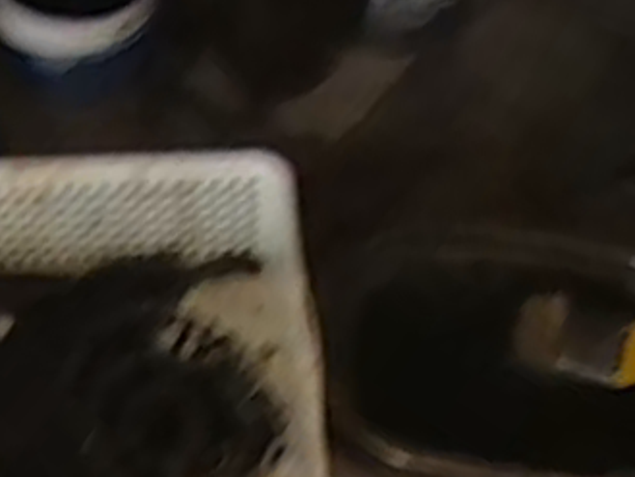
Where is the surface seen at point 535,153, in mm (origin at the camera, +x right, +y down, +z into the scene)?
(130, -51, 765)

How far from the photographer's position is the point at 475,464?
0.62 meters

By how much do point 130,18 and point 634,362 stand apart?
327mm

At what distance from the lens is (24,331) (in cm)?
64.8

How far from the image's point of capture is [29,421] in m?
0.61

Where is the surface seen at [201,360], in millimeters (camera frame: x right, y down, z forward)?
(-60, 63, 634)

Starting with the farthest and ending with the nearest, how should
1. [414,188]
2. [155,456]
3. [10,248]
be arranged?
[414,188] > [10,248] > [155,456]

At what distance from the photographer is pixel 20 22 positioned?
0.69m

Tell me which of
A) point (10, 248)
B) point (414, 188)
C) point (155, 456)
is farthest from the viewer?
point (414, 188)

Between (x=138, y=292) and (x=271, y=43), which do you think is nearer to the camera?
(x=138, y=292)

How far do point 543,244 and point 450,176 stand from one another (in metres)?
0.07

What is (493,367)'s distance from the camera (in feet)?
2.22

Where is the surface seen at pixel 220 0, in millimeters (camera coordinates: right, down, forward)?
(-57, -140, 726)

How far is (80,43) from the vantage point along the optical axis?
68.7 centimetres

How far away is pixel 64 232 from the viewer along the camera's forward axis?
2.149ft

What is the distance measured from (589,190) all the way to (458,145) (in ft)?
0.27

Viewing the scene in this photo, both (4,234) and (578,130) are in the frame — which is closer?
(4,234)

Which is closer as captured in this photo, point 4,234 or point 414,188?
point 4,234

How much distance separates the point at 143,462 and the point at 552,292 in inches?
9.75

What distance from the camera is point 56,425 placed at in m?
0.61

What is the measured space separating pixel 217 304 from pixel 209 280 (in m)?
0.02

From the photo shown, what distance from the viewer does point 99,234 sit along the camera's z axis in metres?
0.66

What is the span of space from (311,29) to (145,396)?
25.5cm
